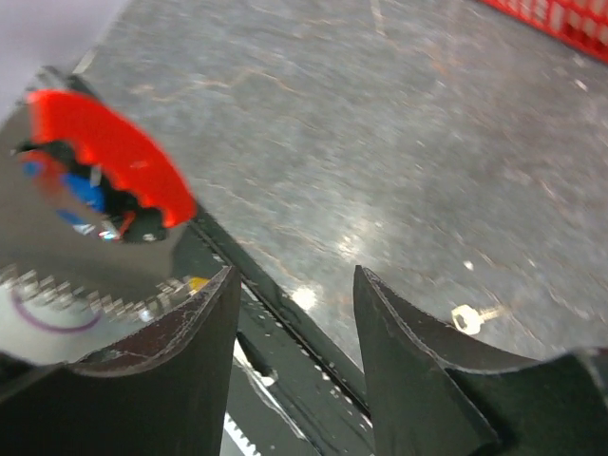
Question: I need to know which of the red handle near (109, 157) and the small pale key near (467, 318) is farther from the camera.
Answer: small pale key

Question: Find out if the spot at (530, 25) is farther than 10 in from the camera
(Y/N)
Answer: Y

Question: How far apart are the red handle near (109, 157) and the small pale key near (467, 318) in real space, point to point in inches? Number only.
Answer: 13.3

